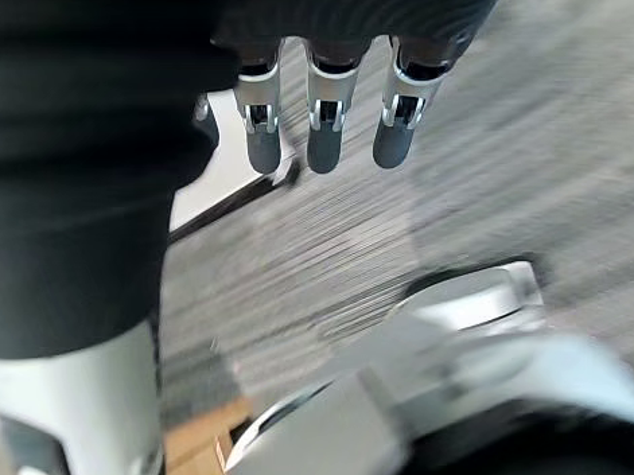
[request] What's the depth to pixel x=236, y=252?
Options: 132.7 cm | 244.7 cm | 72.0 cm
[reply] 72.0 cm
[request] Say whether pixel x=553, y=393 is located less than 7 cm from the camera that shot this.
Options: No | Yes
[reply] No
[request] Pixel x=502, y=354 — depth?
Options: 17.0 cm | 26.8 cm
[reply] 17.0 cm
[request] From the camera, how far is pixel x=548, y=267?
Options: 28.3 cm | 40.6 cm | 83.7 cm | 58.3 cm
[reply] 58.3 cm
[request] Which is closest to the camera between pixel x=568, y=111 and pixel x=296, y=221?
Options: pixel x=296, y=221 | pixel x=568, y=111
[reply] pixel x=568, y=111
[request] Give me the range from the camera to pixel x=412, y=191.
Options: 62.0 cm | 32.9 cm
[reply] 62.0 cm
